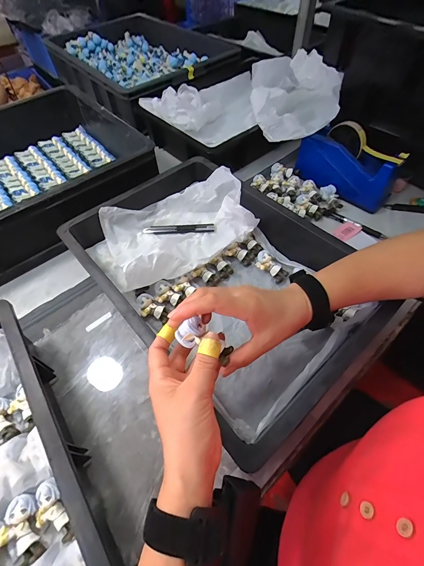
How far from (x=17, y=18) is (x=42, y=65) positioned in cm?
28.6

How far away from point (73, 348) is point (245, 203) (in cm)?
38.1

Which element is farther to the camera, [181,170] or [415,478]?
[181,170]

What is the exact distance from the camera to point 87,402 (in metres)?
0.389

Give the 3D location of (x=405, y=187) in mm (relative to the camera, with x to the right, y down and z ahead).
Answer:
(369, -182, 527)

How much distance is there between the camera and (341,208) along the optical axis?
53.9 cm

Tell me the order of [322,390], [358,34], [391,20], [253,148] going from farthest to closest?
[253,148], [358,34], [391,20], [322,390]

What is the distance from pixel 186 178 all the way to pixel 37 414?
0.470 m

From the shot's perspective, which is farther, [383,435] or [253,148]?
[253,148]

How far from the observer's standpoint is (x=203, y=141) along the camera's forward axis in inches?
28.10

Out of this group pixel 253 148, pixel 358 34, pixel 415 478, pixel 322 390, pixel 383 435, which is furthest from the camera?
pixel 253 148

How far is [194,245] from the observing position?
50.5 centimetres

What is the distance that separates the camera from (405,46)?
368 mm

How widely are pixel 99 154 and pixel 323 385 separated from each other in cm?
70.5

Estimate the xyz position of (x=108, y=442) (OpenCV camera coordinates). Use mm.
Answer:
(-134, 205, 358)

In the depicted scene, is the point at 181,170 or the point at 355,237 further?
the point at 181,170

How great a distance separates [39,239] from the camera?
0.504 metres

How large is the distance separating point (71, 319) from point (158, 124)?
1.650 ft

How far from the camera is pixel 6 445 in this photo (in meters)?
0.329

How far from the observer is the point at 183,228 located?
0.523 m

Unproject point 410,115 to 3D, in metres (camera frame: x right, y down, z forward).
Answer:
(0.333, -0.279, 0.463)

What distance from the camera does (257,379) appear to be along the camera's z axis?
0.384 metres

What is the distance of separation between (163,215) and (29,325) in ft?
1.004
